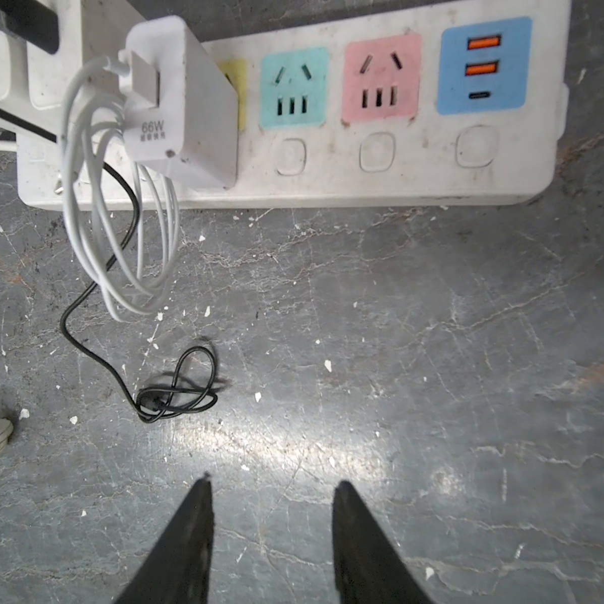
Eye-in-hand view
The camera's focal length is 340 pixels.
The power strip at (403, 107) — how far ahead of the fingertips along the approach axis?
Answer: approx. 11.5 centimetres
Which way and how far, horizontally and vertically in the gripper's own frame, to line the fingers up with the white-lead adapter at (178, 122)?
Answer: left: 3.9 centimetres, up: 8.8 centimetres
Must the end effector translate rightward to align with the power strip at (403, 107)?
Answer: yes
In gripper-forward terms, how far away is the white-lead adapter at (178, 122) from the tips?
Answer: approx. 8.2 centimetres
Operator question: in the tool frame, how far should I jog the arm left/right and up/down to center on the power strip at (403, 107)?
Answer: right: 5.7 centimetres, up: 9.3 centimetres
